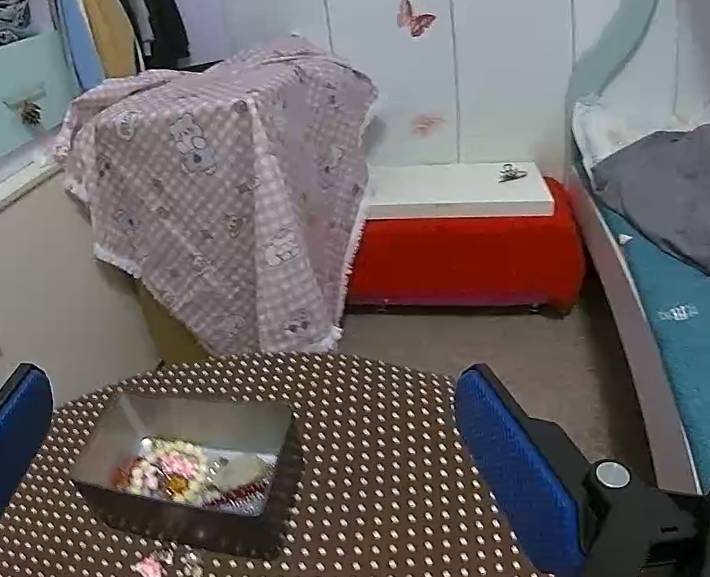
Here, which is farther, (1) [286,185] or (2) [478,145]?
(2) [478,145]

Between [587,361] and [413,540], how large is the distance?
121.9 centimetres

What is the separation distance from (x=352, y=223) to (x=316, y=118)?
0.324m

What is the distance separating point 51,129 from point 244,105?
1.720ft

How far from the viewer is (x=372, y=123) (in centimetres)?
160.8

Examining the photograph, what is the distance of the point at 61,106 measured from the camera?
3.340ft

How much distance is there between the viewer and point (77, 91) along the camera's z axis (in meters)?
1.059

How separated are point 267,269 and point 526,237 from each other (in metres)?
0.774

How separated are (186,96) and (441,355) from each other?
0.984 metres

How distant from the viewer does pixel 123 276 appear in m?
1.205

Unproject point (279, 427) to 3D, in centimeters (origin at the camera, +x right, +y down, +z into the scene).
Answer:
(-5.2, 10.2, 35.8)

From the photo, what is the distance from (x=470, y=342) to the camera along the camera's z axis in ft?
4.906

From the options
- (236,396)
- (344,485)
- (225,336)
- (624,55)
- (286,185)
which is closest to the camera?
(344,485)

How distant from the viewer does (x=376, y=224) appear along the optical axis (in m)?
1.441

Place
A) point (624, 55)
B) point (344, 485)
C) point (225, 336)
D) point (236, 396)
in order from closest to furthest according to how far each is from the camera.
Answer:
point (344, 485) < point (236, 396) < point (225, 336) < point (624, 55)

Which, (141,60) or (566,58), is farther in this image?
(566,58)

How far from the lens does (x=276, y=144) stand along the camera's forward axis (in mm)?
952

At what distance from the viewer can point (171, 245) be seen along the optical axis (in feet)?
3.581

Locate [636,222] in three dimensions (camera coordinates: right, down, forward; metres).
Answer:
(0.706, -0.136, 1.108)

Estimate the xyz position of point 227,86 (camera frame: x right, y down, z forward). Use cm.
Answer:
(-27.2, -44.6, 102.7)

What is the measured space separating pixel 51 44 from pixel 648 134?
1689 millimetres

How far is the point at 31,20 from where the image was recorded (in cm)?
94.3
